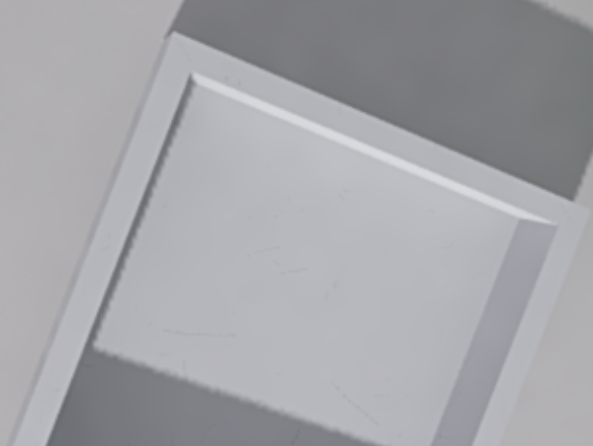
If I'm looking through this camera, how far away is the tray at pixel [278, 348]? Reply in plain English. Roughly 23.8 cm.
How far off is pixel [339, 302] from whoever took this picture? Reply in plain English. Roughly 24.0 cm from the viewpoint.
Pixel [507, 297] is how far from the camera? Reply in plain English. Estimated at 23.8 cm.
